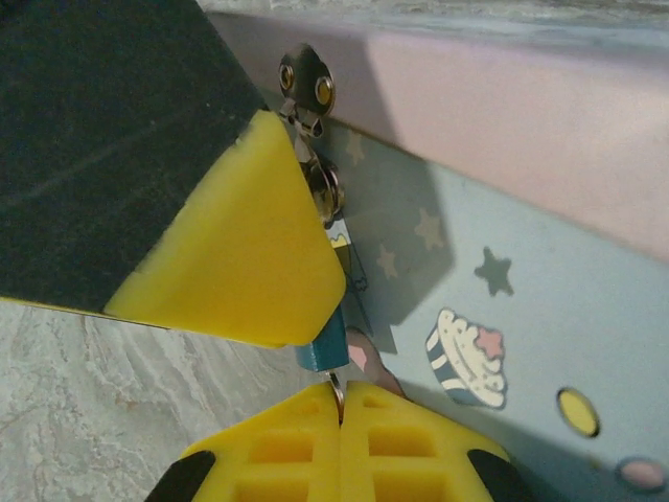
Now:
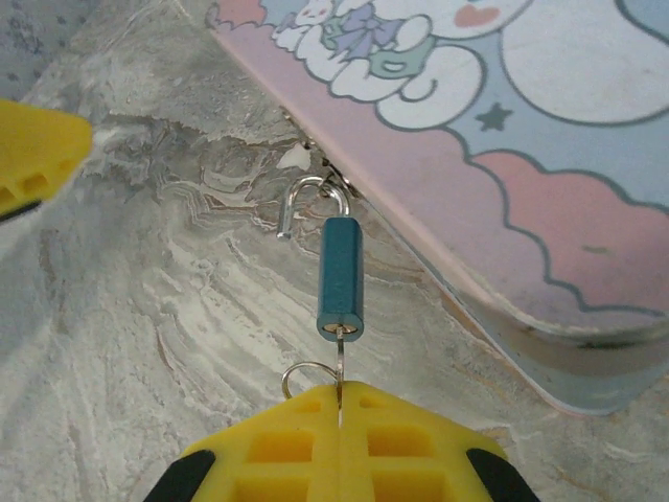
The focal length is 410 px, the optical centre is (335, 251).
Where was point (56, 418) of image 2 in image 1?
out of view
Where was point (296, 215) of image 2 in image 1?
hidden
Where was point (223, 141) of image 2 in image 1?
hidden
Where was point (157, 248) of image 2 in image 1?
hidden
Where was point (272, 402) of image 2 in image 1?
[160, 390]
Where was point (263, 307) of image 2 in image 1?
hidden
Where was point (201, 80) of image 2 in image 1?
hidden
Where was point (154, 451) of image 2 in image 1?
[41, 398]
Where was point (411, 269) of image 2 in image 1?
hidden
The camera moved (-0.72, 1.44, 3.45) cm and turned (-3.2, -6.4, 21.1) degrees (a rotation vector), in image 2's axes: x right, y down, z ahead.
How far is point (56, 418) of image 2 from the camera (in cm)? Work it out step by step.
Same point in image 1: out of view, so can't triangulate
Depth ≈ 19.8 cm
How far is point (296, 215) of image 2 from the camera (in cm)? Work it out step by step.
Same point in image 1: hidden, so can't triangulate
Depth ≈ 18.7 cm
